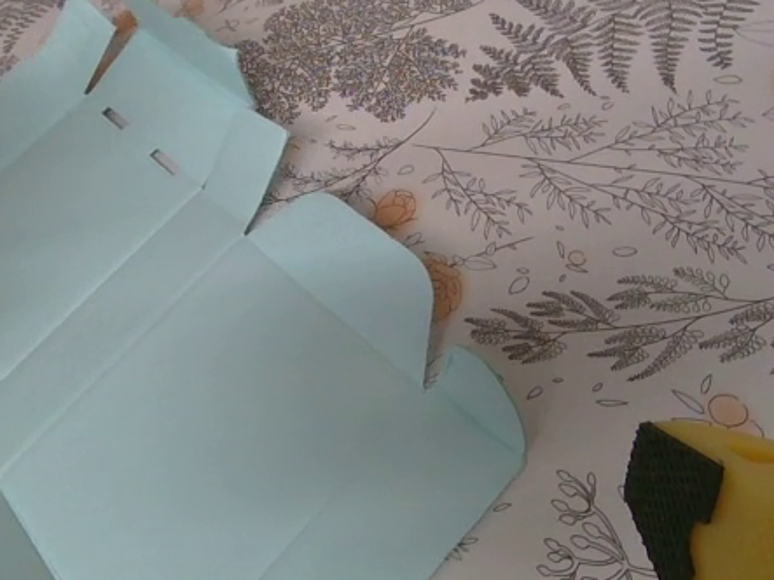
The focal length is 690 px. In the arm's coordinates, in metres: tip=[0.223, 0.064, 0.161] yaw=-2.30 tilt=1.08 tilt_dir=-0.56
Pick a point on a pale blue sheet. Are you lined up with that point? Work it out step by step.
Pale blue sheet: pixel (161, 357)
Where the gripper would land if lowered straight down: (440, 576)
Offset right in the picture ≈ -0.101 m
Offset up in the picture ≈ 0.085 m
Picture right, in the arm's axes = (cos(yaw), sin(yaw)) = (cos(-2.30), sin(-2.30)) = (-0.666, -0.746)
Picture up, in the arm's axes = (-sin(yaw), cos(yaw)) = (0.746, -0.666)
Move = offset right * picture right + offset up * picture up = -0.101 * (-0.666, -0.746) + 0.085 * (0.746, -0.666) = (0.131, 0.019) m
New position = tip + move = (0.223, 0.064) + (0.131, 0.019) = (0.354, 0.083) m
Distance to move = sqrt(0.131^2 + 0.019^2) = 0.132 m
Lined up (within 0.02 m)? 0.132 >= 0.02, so no
